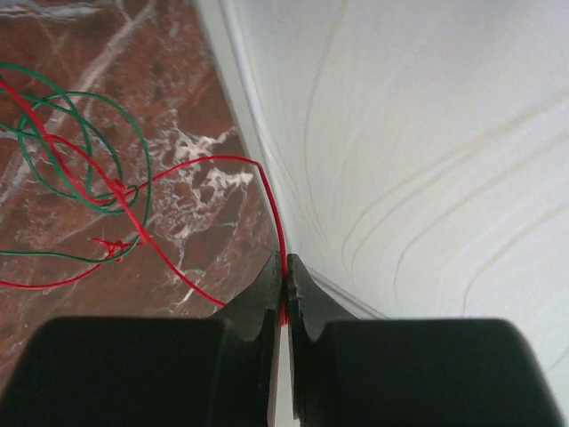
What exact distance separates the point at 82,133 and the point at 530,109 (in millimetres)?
249

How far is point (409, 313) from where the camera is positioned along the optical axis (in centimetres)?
63.5

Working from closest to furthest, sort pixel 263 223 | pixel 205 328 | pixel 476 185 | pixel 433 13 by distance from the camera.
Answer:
pixel 205 328, pixel 433 13, pixel 476 185, pixel 263 223

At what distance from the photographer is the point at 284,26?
23.9cm

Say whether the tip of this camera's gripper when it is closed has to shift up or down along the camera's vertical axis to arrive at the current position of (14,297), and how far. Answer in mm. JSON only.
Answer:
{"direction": "down", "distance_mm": 36}

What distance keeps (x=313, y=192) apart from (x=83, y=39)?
1.018 feet

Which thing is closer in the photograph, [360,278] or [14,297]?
[14,297]

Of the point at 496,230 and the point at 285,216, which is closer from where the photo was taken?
the point at 496,230

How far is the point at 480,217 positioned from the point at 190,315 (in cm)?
38.2

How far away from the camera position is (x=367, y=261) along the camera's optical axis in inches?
21.35

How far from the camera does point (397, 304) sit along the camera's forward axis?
636 millimetres

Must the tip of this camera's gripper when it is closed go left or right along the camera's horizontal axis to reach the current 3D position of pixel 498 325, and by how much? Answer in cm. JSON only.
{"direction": "right", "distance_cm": 2.8}

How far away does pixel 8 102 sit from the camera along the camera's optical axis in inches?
6.55

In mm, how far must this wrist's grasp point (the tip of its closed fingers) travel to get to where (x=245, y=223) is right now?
337

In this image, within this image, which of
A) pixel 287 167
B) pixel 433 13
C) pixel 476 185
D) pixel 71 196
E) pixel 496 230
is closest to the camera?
pixel 433 13

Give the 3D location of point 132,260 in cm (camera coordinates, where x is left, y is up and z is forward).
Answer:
(13.7, -4.1, 31.1)

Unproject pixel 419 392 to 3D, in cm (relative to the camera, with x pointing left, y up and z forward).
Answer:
(-1.2, -1.5, 3.0)

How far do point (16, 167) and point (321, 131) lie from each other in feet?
0.75

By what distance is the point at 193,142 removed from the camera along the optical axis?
0.980ft

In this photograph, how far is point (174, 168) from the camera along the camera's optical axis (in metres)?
0.29

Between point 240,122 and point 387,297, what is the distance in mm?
448

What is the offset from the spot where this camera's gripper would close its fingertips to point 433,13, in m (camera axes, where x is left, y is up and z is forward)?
(-0.078, 0.116, 0.018)

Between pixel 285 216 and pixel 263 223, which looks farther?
pixel 285 216

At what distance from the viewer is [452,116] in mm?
210

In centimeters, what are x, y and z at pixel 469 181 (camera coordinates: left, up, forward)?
(-13.2, 2.3, 24.7)

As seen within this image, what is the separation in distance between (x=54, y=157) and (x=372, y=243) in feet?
1.21

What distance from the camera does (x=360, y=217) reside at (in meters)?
0.42
